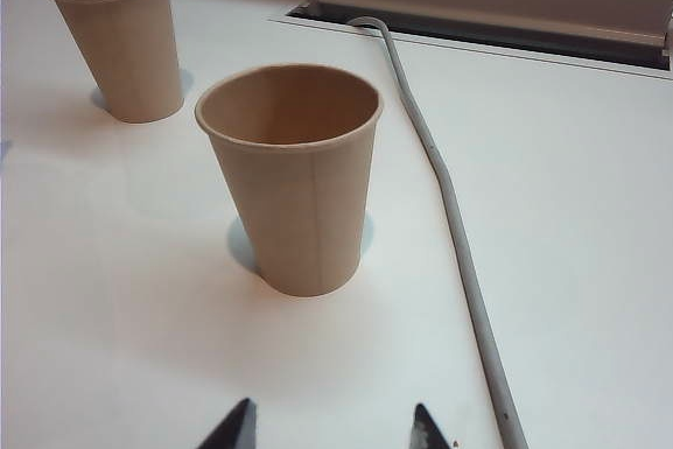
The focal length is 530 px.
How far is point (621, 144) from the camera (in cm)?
36.8
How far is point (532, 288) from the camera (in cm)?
26.4
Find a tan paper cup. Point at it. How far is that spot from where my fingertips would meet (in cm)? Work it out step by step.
Where the fingertips would meet: pixel (330, 414), depth ≈ 9.6 cm
Tan paper cup: pixel (298, 180), depth ≈ 20.6 cm
Ahead = object depth - fingertip depth = 20.6 - 9.6 = 11.0 cm
Right of the fingertips ≈ -2.3 cm
Down from the fingertips ≈ -4.8 cm
Distance = √(ahead² + right² + down²) = √(11.0² + (-2.3)² + (-4.8)²) = 12.2 cm
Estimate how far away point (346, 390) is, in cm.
22.1
